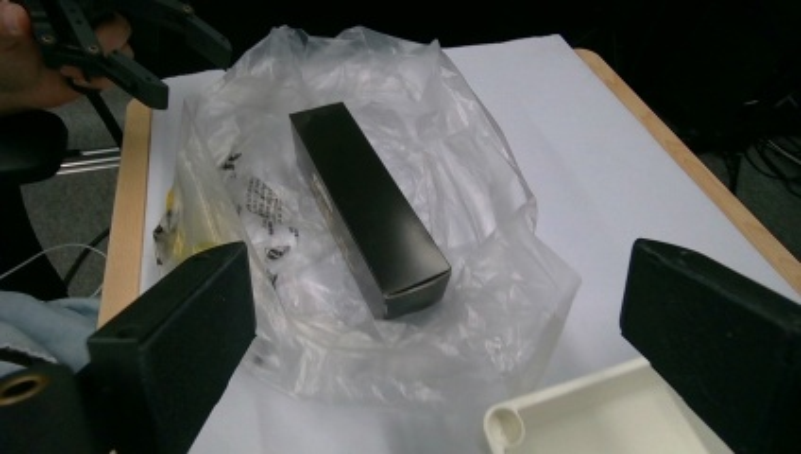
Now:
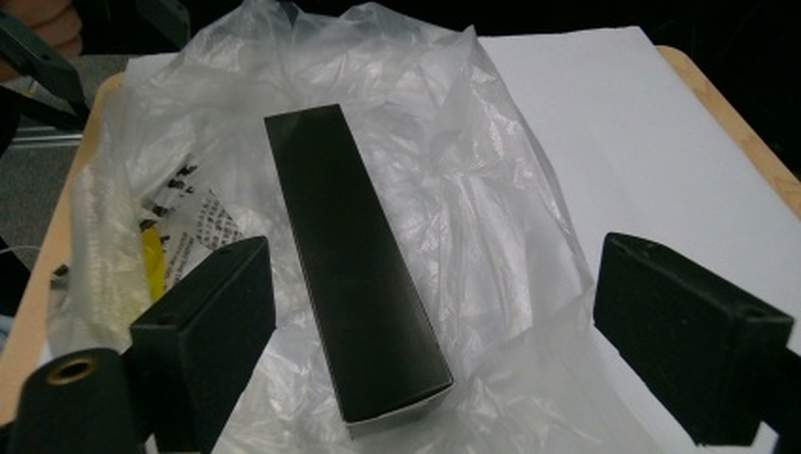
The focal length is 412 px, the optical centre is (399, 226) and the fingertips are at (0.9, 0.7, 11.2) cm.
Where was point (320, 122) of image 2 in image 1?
[330, 115]
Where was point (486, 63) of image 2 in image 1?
[449, 64]
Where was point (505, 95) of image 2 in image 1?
[465, 85]
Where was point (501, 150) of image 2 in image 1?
[466, 120]
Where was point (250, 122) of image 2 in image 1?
[275, 119]
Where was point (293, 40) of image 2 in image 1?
[305, 57]
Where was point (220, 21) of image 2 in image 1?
[257, 45]
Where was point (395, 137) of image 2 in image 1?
[383, 127]
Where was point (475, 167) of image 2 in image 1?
[449, 134]
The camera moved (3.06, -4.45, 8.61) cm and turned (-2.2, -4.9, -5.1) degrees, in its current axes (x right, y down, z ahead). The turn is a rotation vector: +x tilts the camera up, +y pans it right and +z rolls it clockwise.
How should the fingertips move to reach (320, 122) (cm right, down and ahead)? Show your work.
Match in image 1: (330, 115)
Lens distortion: small
Without the rotation = (330, 115) rotated by (2.2, 4.9, 5.1) degrees = (376, 95)
Parallax in x = 376 - 320 = 56 px
Pixels from centre = 376 - 399 = -23 px
Depth = (focal length × move right - pixels from centre × move ahead) / parallax = (412 × 3.06 - (-23) × 8.61) / 56 = (1260.72 - (-198.03)) / 56 = 1458.75 / 56 = 26.0 cm
Right of the camera = (x - centre x) × depth / focal length = (320 - 399) × 26.0 / 412 = -5.0 cm
Down from the camera = (y - centre y) × depth / focal length = (122 - 226) × 26.0 / 412 = -6.6 cm
Offset = (right, down, depth) - fingertips = (-5.0, -6.6, 26.0) - (0.9, 0.7, 11.2) = (-5.9, -7.3, 14.8) cm
Would the fingertips close on that exact spot? no
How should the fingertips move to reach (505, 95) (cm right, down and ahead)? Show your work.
Match in image 1: (465, 85)
Lens distortion: small
Without the rotation = (465, 85) rotated by (2.2, 4.9, 5.1) degrees = (516, 72)
Parallax in y = 72 - 95 = -23 px
Pixels from centre = 72 - 226 = -154 px
Depth = (focal length × move down - pixels from centre × move ahead) / parallax = (412 × (-4.45) - (-154) × 8.61) / (-23) = (-1833.4 - (-1325.94)) / (-23) = -507.46 / (-23) = 22.1 cm
Right of the camera = (x - centre x) × depth / focal length = (505 - 399) × 22.1 / 412 = 5.7 cm
Down from the camera = (y - centre y) × depth / focal length = (95 - 226) × 22.1 / 412 = -7.0 cm
Offset = (right, down, depth) - fingertips = (5.7, -7.0, 22.1) - (0.9, 0.7, 11.2) = (4.8, -7.7, 10.9) cm
Would the fingertips close on that exact spot? no
